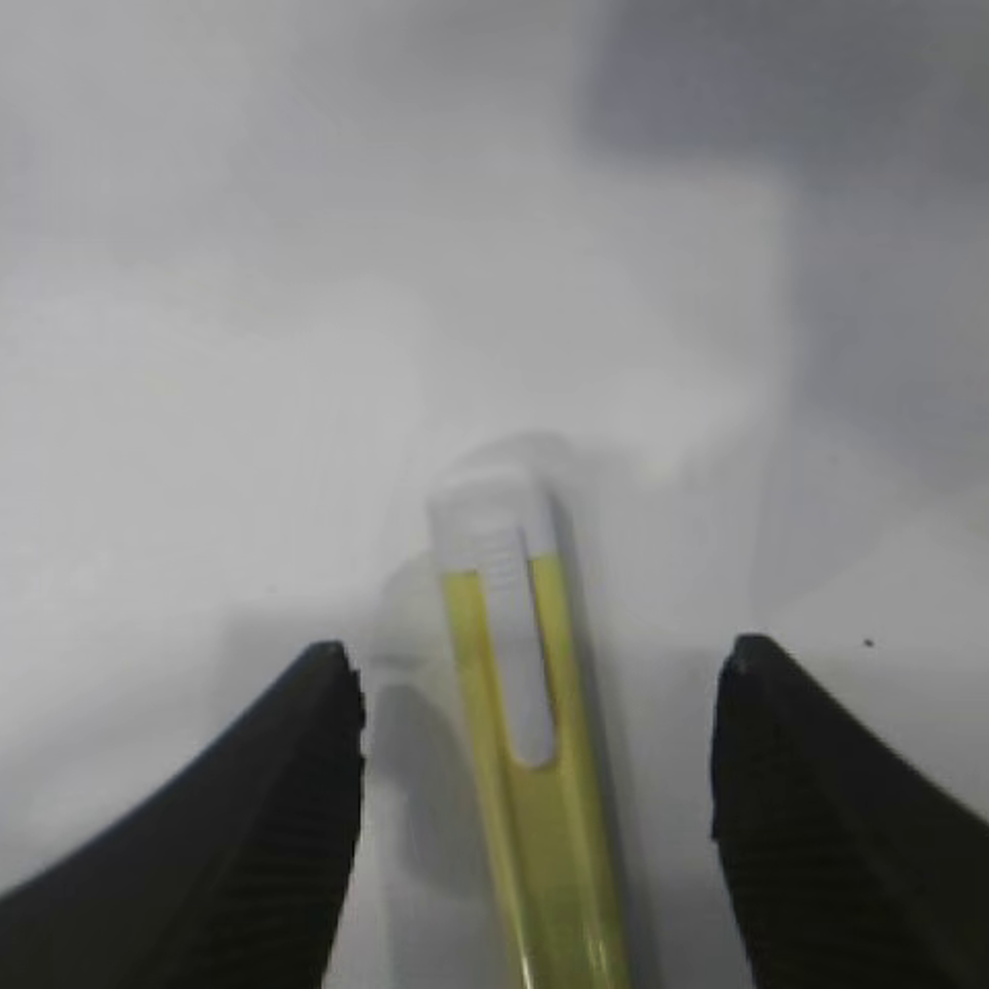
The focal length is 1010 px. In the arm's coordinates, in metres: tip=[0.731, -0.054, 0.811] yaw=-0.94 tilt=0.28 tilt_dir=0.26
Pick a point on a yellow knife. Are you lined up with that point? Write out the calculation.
Yellow knife: at (536, 765)
Spot straight below the gripper: (527, 647)
Offset right in the picture ≈ 0.002 m
Offset up in the picture ≈ -0.015 m
Picture right, in the arm's axes = (cos(yaw), sin(yaw)) = (cos(-0.94), sin(-0.94)) = (0.590, -0.808)
Picture up, in the arm's axes = (-sin(yaw), cos(yaw)) = (0.808, 0.590)
Move = offset right × picture right + offset up × picture up = 0.002 × (0.590, -0.808) + (-0.015) × (0.808, 0.590) = (-0.011, -0.010) m
New position = tip + move = (0.731, -0.054) + (-0.011, -0.010) = (0.720, -0.064) m
Length of the move = √((-0.011)² + (-0.010)²) = 0.015 m
Lined up (within 0.02 m)? 0.015 < 0.02, so yes
